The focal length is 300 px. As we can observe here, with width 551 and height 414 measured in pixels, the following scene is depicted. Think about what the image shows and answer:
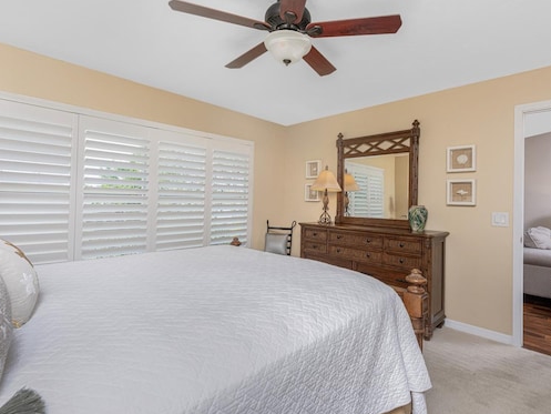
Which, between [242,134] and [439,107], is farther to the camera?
[242,134]

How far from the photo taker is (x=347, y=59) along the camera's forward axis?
2.46 meters

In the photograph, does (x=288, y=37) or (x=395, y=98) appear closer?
(x=288, y=37)

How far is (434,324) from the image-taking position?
281 centimetres

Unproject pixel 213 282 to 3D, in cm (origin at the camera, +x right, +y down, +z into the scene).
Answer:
(-28, 34, 141)

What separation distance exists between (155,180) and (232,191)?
996 millimetres

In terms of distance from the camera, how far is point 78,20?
2158 millimetres

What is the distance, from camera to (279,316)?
1.07 metres

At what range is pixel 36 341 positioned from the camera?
2.94 ft

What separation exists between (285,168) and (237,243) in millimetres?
2144

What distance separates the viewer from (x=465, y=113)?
112 inches

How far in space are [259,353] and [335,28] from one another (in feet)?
5.23

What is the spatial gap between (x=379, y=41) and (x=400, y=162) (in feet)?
5.02

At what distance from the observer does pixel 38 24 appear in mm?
2254

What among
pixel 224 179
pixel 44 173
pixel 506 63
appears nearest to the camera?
pixel 506 63

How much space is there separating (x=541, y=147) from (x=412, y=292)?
5.12 meters

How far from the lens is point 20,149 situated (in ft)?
8.80

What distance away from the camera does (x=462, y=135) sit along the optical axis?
286 cm

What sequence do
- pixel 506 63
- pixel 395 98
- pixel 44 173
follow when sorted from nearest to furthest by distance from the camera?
1. pixel 506 63
2. pixel 44 173
3. pixel 395 98

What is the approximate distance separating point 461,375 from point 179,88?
3719 millimetres

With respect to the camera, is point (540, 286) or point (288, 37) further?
point (540, 286)

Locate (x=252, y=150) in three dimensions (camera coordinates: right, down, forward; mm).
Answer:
(-313, -810, 4279)

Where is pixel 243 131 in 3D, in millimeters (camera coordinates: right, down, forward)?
(-428, -1052, 4176)
